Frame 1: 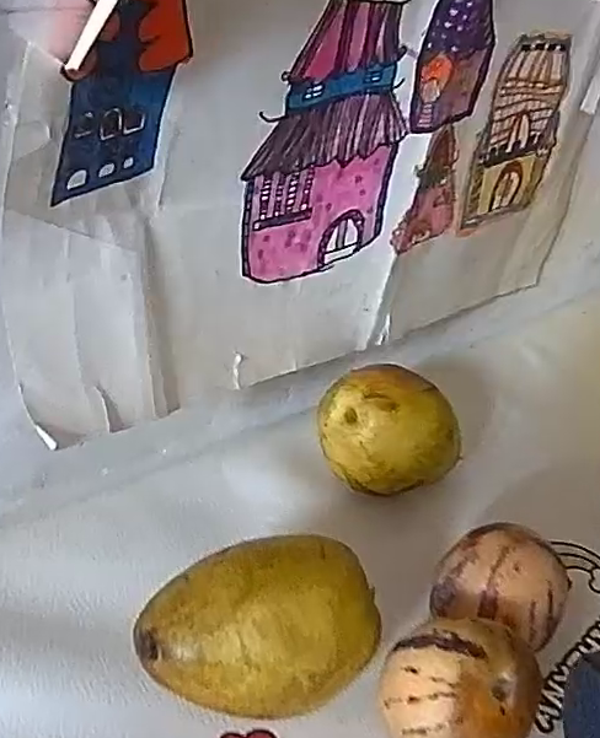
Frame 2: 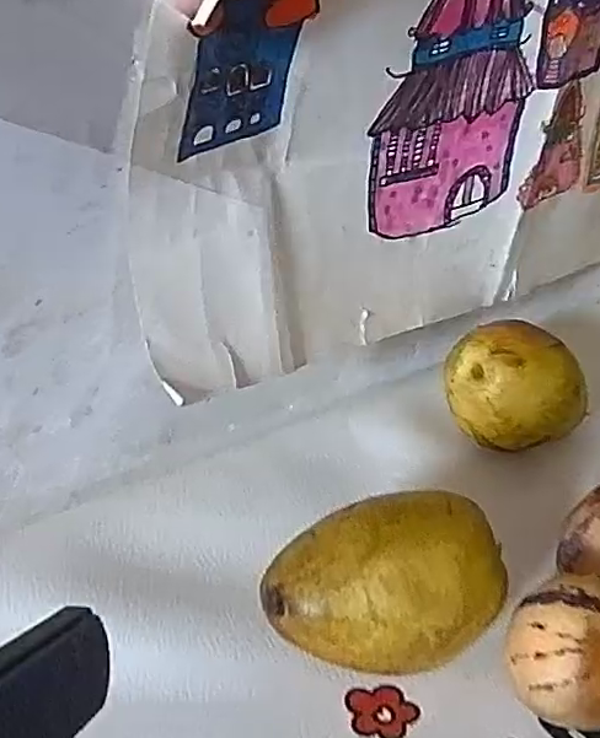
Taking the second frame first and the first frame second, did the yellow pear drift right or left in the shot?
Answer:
Left
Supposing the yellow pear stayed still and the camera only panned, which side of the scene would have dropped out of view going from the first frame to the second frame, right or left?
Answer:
Right
